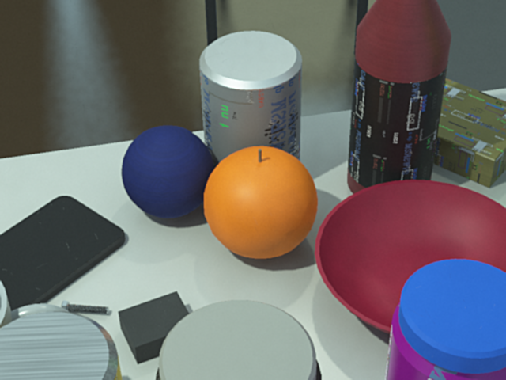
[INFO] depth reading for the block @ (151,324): 59.8 cm.
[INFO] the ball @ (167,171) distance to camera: 65.3 cm.
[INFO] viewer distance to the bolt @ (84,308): 62.5 cm.
